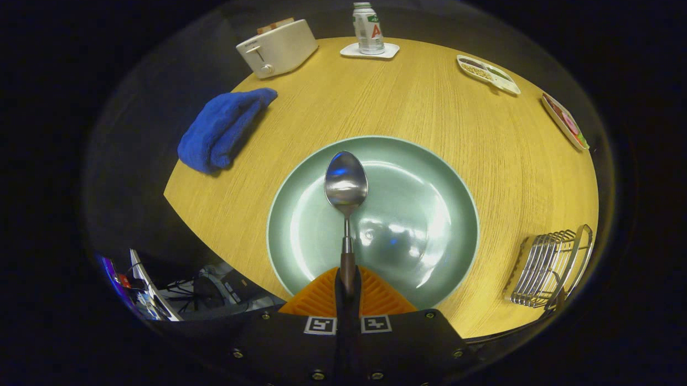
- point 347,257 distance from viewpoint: 12.8 cm.
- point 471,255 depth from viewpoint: 12.1 cm.
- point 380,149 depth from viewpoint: 17.6 cm.
